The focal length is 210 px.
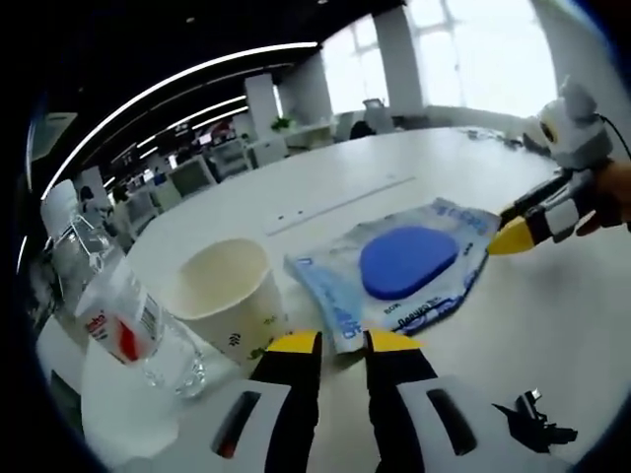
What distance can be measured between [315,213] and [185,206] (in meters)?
0.570

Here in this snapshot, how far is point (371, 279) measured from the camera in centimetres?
16.9

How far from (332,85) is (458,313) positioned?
464.5cm

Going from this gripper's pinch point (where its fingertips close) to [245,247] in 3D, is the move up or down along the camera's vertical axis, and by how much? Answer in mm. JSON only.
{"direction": "up", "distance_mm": 47}

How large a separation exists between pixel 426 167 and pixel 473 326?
404 millimetres

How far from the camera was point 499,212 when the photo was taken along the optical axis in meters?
0.238

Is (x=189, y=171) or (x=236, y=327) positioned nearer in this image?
(x=236, y=327)

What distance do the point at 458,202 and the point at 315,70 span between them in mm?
5034

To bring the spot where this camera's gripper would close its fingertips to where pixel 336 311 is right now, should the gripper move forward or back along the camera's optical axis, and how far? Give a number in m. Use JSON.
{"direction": "forward", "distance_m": 0.020}

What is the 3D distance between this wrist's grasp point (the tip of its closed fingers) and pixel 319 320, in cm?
4.0

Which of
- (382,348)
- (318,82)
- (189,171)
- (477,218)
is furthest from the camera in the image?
(318,82)

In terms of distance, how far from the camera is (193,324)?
78 millimetres

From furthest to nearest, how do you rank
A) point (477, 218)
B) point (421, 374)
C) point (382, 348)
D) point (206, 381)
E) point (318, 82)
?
point (318, 82), point (477, 218), point (206, 381), point (382, 348), point (421, 374)

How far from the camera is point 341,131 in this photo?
216.7 cm

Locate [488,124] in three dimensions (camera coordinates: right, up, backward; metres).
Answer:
(1.603, 1.250, -1.510)

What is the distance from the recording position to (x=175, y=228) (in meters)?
0.432

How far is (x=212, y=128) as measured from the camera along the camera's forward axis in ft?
14.351

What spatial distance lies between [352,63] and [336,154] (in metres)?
3.527

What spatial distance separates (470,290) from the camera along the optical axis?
0.151 m

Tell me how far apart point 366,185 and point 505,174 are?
34.3 cm

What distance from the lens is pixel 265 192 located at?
462 mm

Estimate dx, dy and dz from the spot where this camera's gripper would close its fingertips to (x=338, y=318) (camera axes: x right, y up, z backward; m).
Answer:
(0.004, -0.003, -0.015)

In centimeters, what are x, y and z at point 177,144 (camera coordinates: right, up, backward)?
(-225.6, 139.7, -207.7)

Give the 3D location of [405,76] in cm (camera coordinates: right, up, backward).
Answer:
(93.0, 225.3, -205.1)

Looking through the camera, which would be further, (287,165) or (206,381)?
(287,165)

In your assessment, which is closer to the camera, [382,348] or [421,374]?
[421,374]

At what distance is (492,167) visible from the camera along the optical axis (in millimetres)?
400
